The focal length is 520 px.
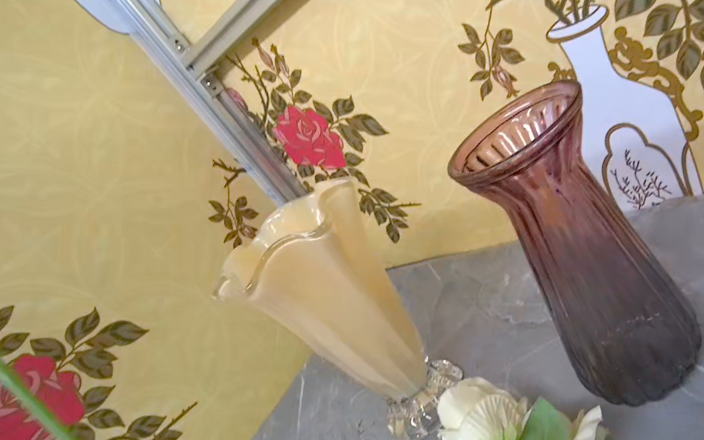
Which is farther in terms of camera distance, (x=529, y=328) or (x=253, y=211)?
(x=253, y=211)

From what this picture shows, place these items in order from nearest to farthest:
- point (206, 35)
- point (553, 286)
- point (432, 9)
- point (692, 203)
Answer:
point (553, 286) < point (692, 203) < point (432, 9) < point (206, 35)

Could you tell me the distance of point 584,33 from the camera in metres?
0.50

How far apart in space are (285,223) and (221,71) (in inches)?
16.03

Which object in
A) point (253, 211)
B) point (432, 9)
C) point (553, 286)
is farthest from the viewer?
point (253, 211)

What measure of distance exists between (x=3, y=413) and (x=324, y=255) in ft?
1.53

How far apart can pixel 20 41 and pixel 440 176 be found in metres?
0.54

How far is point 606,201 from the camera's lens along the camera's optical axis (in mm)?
322

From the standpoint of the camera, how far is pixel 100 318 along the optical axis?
0.73 m

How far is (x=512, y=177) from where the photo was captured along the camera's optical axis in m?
0.29

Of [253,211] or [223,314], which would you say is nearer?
[223,314]

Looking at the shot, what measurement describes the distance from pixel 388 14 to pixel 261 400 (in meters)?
0.54

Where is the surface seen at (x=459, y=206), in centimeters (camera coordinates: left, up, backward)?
(-15.9, 1.7, -73.2)

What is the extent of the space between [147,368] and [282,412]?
186 mm

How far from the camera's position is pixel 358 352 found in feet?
1.54

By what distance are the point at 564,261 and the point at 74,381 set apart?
0.62 meters

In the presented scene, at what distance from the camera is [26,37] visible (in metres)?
0.75

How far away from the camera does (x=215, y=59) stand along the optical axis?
79.3 centimetres

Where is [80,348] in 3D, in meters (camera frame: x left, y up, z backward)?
(0.323, -0.152, -0.713)

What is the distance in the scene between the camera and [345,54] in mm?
696

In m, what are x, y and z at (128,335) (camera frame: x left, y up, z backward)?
(0.282, -0.144, -0.745)

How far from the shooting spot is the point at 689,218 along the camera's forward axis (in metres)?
0.47

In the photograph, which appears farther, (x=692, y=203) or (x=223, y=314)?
(x=223, y=314)
